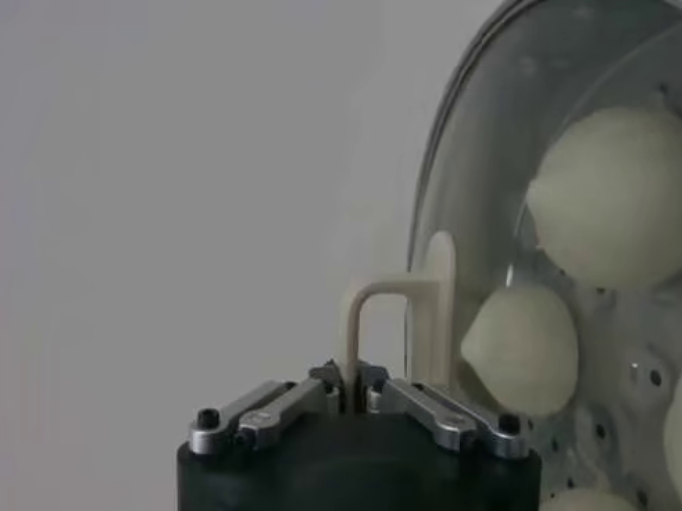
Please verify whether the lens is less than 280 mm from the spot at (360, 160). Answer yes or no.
No.
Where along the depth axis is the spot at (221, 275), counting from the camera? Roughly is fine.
459 mm.
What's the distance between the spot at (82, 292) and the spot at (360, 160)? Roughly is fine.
309 mm.
